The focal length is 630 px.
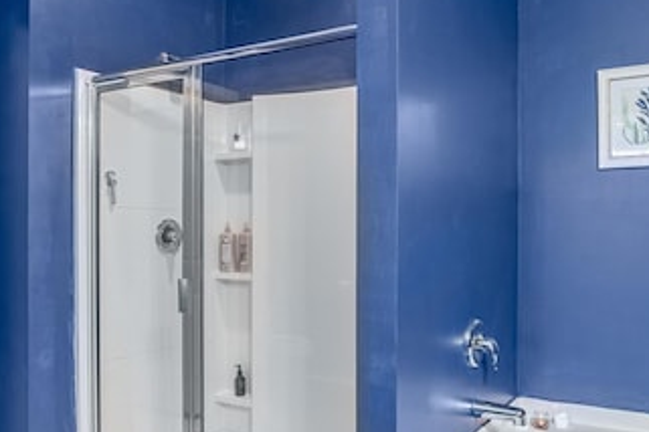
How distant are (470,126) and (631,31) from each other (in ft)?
2.67

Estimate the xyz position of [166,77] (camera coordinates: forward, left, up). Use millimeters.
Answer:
(2695, 650, 572)

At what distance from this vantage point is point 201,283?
9.32ft

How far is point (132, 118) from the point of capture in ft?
9.44

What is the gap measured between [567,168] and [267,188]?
4.56 feet

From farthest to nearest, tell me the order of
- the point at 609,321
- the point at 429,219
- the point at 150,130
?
the point at 150,130 → the point at 609,321 → the point at 429,219

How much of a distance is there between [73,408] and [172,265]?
2.40 ft

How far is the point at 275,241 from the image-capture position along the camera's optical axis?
310cm

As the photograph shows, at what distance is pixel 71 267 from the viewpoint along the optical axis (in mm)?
2679

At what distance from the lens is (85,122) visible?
2.72 meters

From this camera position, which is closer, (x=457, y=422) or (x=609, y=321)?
(x=457, y=422)

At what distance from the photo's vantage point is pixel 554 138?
2.53 m

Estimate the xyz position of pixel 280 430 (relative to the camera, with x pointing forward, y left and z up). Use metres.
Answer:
(3.07, 0.21, -1.05)

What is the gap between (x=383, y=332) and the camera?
1.71 metres

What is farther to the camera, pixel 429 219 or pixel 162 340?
pixel 162 340

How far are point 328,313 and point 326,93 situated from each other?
103cm

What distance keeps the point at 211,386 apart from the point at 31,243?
1040mm

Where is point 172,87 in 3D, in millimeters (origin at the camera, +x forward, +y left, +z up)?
(2757, 640, 543)

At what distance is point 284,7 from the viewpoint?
3.37 metres

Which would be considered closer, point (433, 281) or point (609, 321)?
point (433, 281)

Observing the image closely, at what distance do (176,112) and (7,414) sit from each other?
142 cm

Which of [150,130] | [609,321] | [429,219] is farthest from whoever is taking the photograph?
[150,130]

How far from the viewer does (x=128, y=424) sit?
286 centimetres
